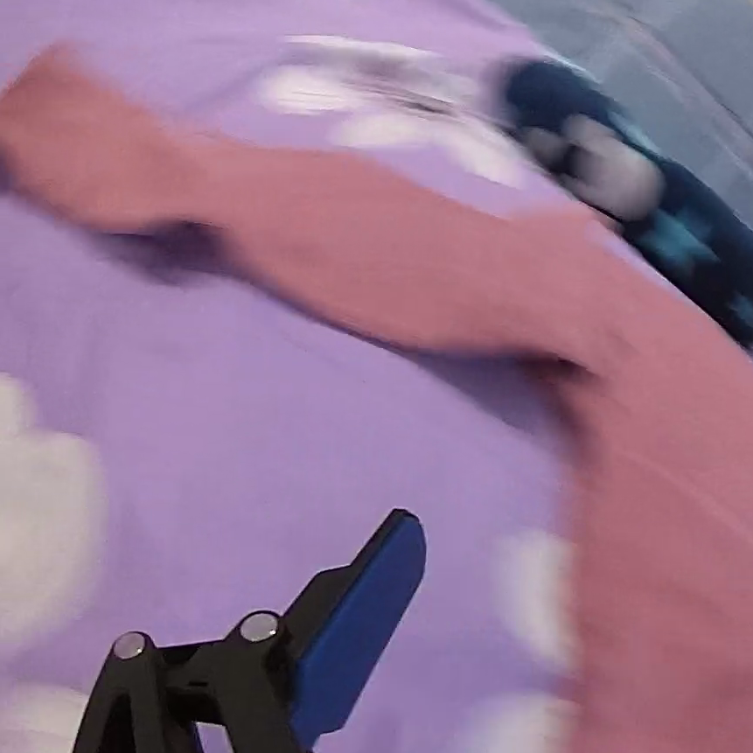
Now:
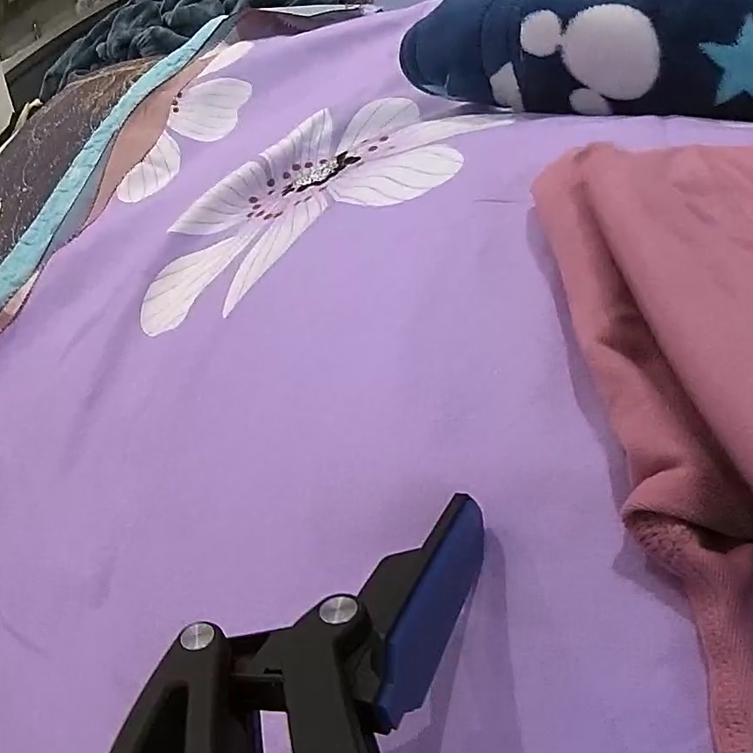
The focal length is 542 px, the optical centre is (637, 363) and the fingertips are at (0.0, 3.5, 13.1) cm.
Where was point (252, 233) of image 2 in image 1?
[354, 100]
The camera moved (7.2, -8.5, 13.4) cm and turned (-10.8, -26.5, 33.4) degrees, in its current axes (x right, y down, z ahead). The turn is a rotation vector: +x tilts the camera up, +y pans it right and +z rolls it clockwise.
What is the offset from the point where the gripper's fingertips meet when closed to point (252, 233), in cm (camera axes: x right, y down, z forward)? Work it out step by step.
Match in image 1: (354, 100)
Lens distortion: noticeable, but triangulation still works here
Without the rotation = (354, 100) rotated by (10.8, 26.5, -33.4) degrees = (493, 146)
Shift in x = 493 − 252 = 241 px
Pixels from centre = 493 − 637 = -144 px
Depth = (focal length × move right − pixels from centre × move ahead) ÷ shift = (542 × 7.2 − (-144) × 13.4) ÷ 241 = (3902.4 − (-1929.6)) ÷ 241 = 5832 ÷ 241 = 24.2 cm
Right of the camera ≈ -21.8 cm
Down from the camera ≈ -7.3 cm
Offset = (right, down, depth) − fingertips = (-21.8, -7.3, 24.2) − (0.0, 3.5, 13.1) = (-21.8, -10.8, 11.1) cm
If I closed now, would that point be between the fingertips? no
